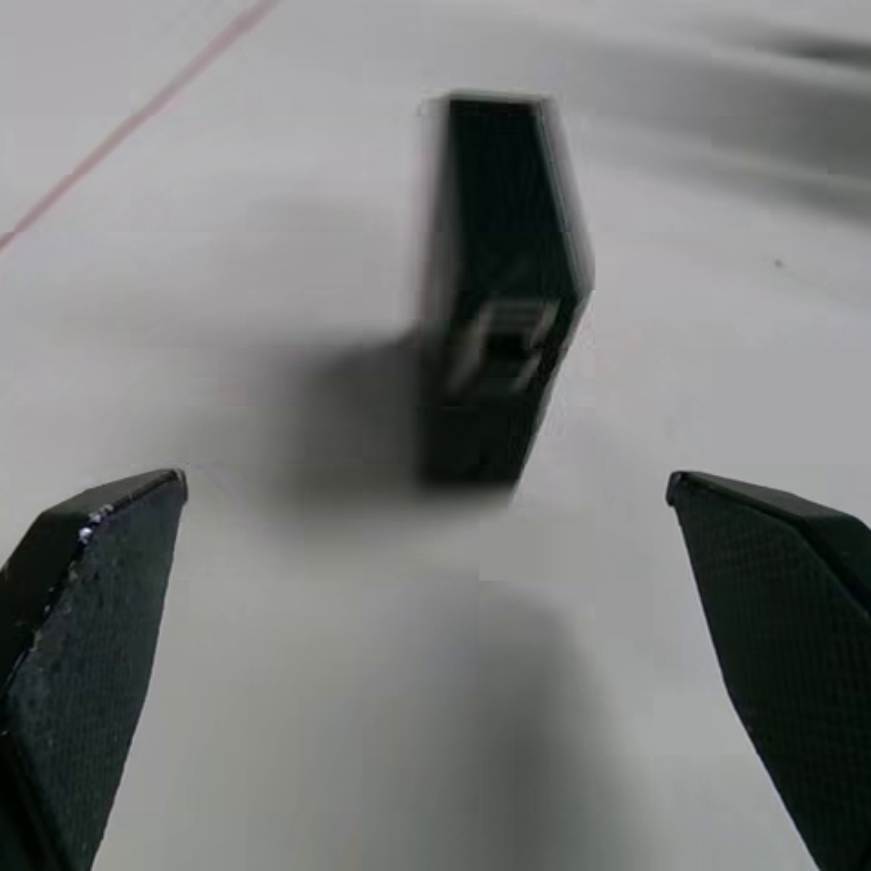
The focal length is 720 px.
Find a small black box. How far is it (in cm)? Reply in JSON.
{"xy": [510, 262], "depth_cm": 9.8}
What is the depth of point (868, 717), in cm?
6.3
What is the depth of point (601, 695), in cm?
10.6
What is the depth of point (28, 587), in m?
0.065
